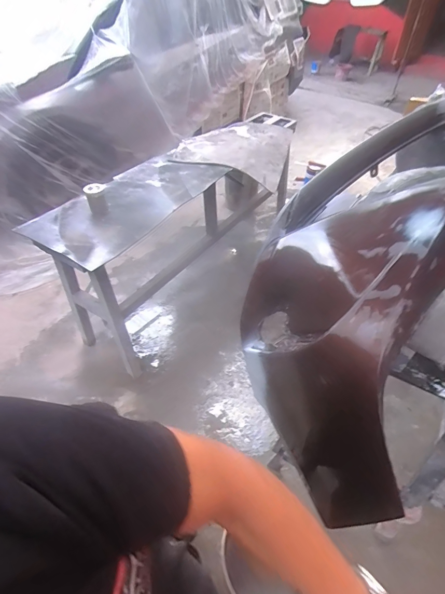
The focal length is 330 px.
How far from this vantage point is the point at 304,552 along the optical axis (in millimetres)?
337

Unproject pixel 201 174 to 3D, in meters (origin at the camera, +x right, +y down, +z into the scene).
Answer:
(-0.098, -0.570, 1.558)

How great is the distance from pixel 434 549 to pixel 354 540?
0.306m

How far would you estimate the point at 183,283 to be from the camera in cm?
202.2

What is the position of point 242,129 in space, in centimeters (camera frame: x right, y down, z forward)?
(11.6, -96.8, 193.1)

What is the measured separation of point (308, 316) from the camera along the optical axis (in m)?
0.741

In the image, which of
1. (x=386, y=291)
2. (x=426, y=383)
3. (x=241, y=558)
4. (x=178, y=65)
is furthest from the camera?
(x=178, y=65)

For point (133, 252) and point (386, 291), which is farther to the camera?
point (133, 252)

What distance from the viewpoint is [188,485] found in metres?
0.268

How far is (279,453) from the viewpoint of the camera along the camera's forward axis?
3.955 feet

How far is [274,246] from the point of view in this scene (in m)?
0.856

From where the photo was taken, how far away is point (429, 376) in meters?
0.642

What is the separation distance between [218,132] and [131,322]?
1187 mm

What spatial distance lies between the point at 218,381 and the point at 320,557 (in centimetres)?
130.9

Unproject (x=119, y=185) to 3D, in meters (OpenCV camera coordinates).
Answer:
(-0.449, -0.483, 1.448)

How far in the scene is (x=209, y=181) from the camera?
1510mm

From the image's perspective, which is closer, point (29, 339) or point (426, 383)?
point (426, 383)

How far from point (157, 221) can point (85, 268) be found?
341 mm

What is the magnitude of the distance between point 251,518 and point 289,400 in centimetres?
80.8

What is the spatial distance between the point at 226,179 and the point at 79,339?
5.216 feet

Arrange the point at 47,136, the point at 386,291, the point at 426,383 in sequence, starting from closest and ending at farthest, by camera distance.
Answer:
the point at 386,291, the point at 426,383, the point at 47,136

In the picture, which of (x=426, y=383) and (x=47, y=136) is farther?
(x=47, y=136)

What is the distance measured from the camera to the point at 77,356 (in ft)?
5.713
